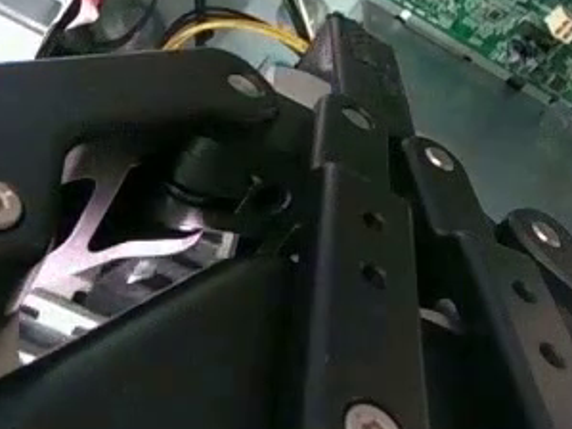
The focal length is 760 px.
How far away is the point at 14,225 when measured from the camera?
0.253 feet

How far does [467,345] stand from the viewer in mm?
95

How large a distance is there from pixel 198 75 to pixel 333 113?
0.080ft

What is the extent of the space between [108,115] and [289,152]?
32 mm

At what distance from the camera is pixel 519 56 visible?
341 mm

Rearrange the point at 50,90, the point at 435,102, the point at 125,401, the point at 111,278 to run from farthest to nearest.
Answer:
the point at 435,102 > the point at 111,278 > the point at 50,90 > the point at 125,401

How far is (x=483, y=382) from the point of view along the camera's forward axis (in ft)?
0.294

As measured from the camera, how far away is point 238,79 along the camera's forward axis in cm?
12.1

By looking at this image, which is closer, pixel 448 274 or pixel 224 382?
pixel 224 382

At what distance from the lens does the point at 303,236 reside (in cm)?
9.5

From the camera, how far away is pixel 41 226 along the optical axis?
7.9cm

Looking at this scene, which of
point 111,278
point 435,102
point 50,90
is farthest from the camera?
point 435,102

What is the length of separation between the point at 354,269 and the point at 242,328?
1.4 centimetres

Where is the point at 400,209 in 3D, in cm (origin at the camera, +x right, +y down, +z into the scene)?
(1.5, -0.1, 10.2)

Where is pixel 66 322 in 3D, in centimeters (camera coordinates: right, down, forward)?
(-7.1, 3.4, 25.1)

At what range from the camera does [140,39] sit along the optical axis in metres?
0.358

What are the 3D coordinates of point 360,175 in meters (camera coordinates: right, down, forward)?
(0.010, -0.005, 0.104)

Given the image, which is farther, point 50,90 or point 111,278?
point 111,278

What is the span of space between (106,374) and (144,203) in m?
0.045

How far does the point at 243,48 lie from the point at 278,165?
25.4 cm

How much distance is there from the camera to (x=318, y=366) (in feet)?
0.237

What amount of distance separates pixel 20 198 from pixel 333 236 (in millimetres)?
35

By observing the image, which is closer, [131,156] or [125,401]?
[125,401]
